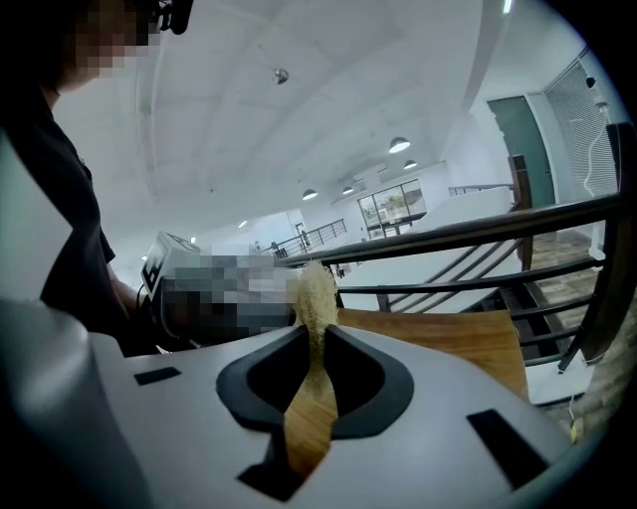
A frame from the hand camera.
1. How much farther from the viewer is the point at column 291, row 152 than the point at column 328, row 123 in meters?
about 0.74 meters
2. How far away from the viewer does the point at column 314, row 390 sit in meters?
about 0.10 meters
3. Depth of the point at column 226, row 146 from the viewer in meters?
about 2.64 meters
4. depth from camera for the point at column 256, row 123
I need it in meters.
about 2.40 meters
5. Tell me how far into the scene the point at column 361, row 139 sits, measured from the camera. I need it in meters.
about 3.87 meters
6. How far does the point at column 256, row 123 sit from the point at column 226, row 146 in meters?
about 0.86 meters
7. Estimate the distance between the camera and the point at column 256, row 126. I need it in meters.
about 2.48 meters
8. How far does the point at column 361, row 139 sit from the point at column 291, row 152 in meters?
about 2.20 meters
